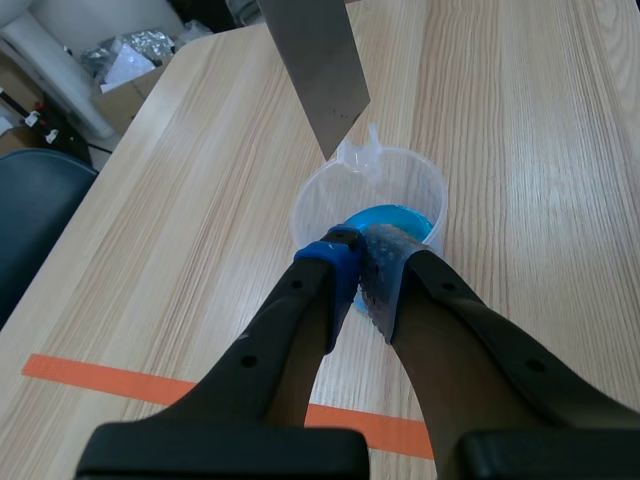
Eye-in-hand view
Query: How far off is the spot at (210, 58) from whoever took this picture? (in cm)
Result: 58.2
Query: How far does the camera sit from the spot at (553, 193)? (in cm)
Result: 29.2
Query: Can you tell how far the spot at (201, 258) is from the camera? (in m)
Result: 0.368
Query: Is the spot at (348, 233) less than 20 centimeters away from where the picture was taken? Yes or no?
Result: Yes
